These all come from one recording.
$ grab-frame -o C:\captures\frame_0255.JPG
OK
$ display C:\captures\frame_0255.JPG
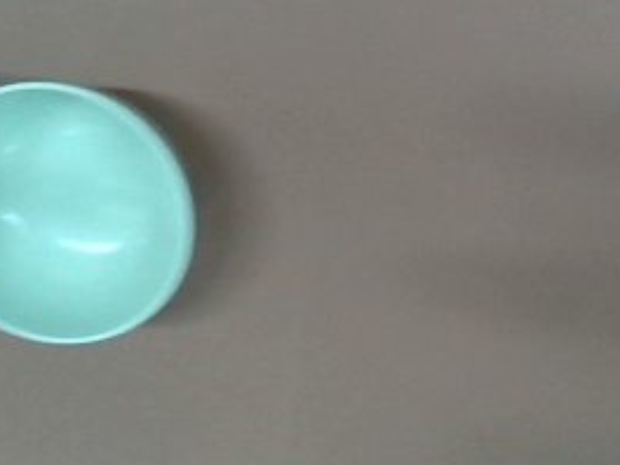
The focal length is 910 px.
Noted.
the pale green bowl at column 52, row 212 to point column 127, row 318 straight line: 7.8 cm.
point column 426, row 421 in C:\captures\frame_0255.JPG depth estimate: 53.4 cm.
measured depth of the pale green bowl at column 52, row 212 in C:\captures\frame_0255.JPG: 50.4 cm.
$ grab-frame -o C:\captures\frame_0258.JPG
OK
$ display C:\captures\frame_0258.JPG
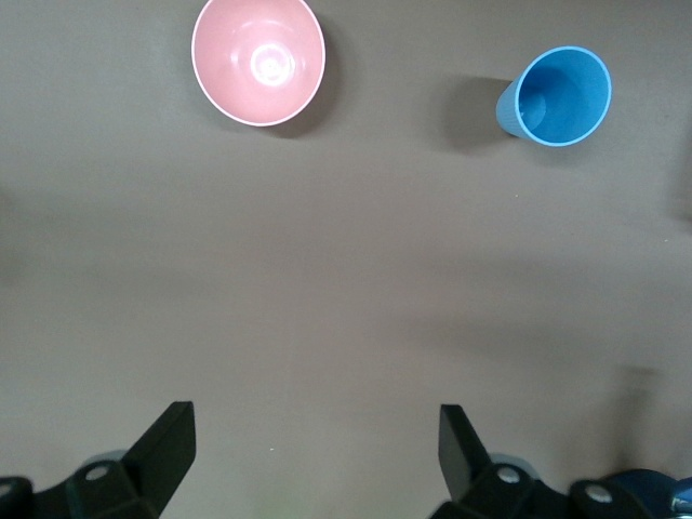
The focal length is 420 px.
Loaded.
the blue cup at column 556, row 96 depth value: 43.4 cm.
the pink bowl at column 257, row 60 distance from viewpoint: 45.7 cm.
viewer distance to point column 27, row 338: 56.9 cm.
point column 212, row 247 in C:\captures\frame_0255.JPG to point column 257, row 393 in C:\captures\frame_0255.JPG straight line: 9.2 cm.
